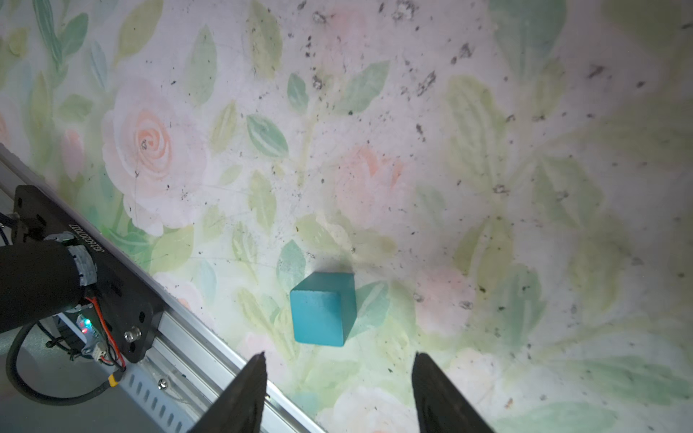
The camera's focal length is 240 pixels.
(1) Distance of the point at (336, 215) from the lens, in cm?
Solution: 15.3 cm
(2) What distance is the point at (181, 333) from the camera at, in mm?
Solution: 213 mm
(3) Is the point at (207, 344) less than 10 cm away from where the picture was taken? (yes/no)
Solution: no
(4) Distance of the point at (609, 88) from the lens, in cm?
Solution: 10.6 cm
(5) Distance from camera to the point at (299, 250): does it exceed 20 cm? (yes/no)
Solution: no
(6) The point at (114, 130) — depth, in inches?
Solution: 7.9 in
